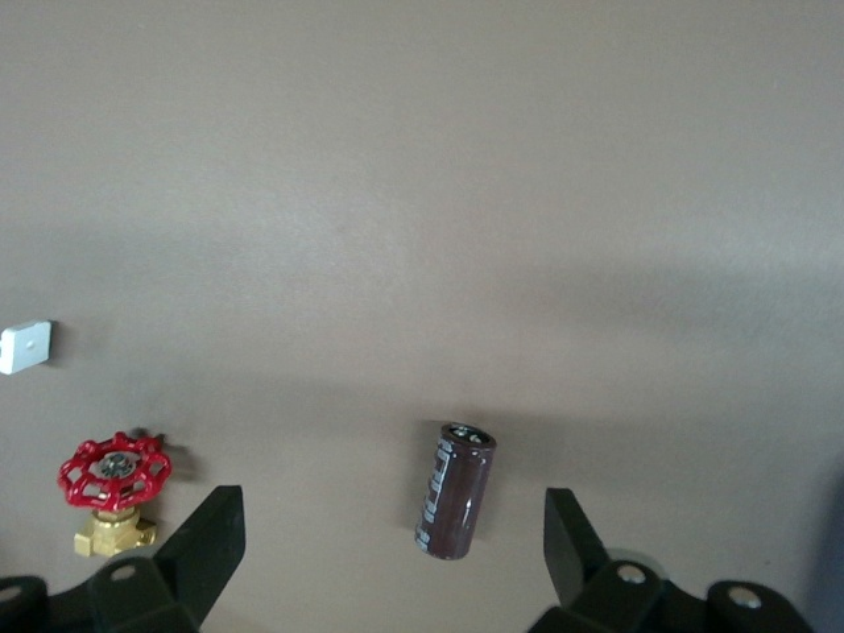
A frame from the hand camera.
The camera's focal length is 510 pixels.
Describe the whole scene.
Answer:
A few small objects rest on a plain, greyish-beige surface with soft shadows. A brass valve with a red wheel is at the lower left, a pale block is at the left edge, and a dark brown cylinder with light printing is near the lower middle. Two black gripper fingers reach in from the bottom.
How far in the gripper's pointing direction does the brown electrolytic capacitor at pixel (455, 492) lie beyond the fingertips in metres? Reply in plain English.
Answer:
Estimated 0.083m.
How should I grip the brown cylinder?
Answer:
Gently, around its sides.
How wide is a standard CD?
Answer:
A standard CD is 12 centimetres across.
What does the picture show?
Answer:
A brass valve with a red handwheel, a dark brown cylindrical capacitor and a small pale block sit on a plain greyish surface, with black gripper fingers at the bottom.
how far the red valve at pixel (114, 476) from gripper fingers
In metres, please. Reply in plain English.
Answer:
The red valve at pixel (114, 476) is 0.181m away.
